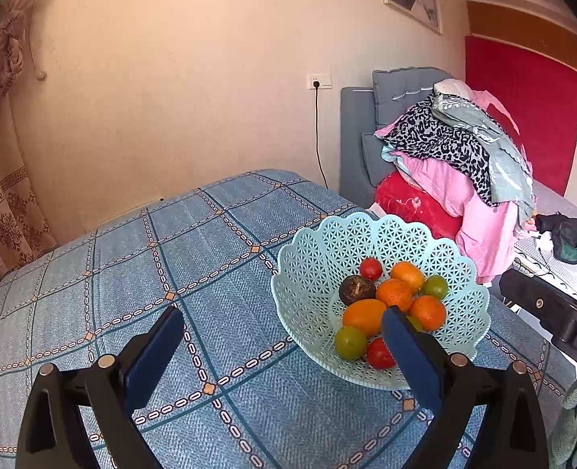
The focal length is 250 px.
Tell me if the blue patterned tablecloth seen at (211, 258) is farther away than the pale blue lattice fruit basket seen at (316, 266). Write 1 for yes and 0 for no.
1
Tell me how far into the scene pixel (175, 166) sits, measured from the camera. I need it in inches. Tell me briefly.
The distance between the lens and pixel (175, 166) is 40.7 in.
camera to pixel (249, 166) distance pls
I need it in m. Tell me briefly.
Along the camera's viewing axis, pixel (249, 166) is 1.265 m out.
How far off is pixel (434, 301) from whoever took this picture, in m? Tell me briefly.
The camera sees pixel (434, 301) at a depth of 0.204 m.
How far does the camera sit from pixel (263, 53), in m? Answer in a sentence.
The estimated depth of pixel (263, 53) from the camera is 0.983 m.
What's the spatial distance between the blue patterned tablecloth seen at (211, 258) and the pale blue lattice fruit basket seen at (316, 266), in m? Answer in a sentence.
The distance separating the blue patterned tablecloth seen at (211, 258) and the pale blue lattice fruit basket seen at (316, 266) is roughly 0.144 m.
